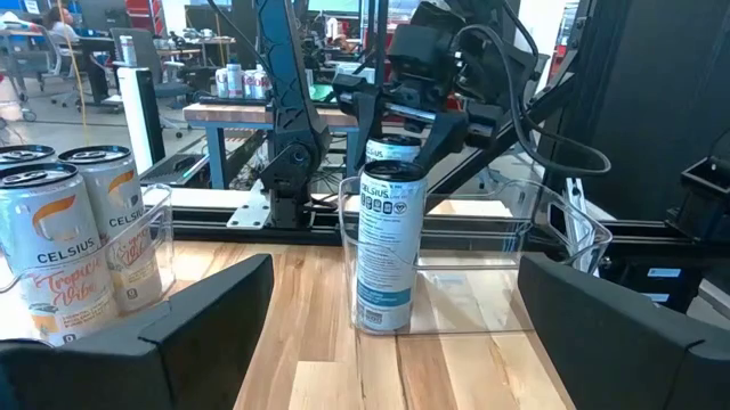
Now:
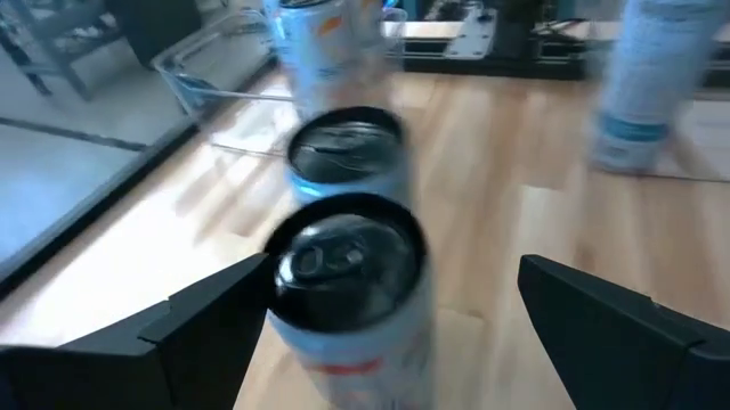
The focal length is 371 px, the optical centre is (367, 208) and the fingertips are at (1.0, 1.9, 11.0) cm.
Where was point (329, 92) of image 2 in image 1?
[57, 278]
